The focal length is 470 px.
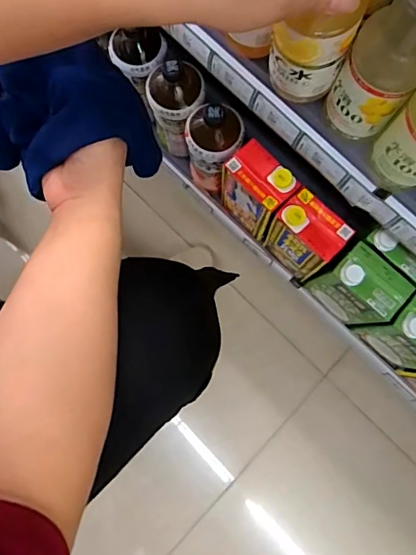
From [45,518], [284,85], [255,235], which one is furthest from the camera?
[255,235]

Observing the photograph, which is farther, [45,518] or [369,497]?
[369,497]

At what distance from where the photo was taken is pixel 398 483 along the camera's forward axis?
0.892 meters

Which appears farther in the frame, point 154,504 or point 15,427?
point 154,504

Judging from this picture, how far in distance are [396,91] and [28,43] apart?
10.43 inches

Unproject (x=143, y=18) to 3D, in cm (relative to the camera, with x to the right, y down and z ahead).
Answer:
(-3.5, -13.9, 24.0)

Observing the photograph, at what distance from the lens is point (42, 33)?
0.240 m

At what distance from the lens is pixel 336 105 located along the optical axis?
40.8cm

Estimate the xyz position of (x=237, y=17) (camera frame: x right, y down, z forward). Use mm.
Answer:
(17, -145, 248)

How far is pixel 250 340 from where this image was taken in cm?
90.0

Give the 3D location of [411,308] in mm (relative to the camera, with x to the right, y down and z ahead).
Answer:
(255, 39, 579)

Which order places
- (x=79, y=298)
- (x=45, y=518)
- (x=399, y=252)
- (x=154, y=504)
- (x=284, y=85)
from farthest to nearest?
(x=154, y=504)
(x=399, y=252)
(x=284, y=85)
(x=79, y=298)
(x=45, y=518)

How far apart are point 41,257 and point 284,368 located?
0.637 m

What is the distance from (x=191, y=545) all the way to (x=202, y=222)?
0.581 meters

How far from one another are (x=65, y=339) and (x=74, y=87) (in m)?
0.179

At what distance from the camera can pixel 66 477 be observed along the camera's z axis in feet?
0.950

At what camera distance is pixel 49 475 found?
286 mm

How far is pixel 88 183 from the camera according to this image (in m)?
0.349

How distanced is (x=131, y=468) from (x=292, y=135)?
2.089 feet

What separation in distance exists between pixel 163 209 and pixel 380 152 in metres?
0.572

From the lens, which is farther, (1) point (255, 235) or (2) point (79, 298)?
(1) point (255, 235)

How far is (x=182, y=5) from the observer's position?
23.6 cm

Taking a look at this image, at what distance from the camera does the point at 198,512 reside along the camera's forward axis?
0.862m
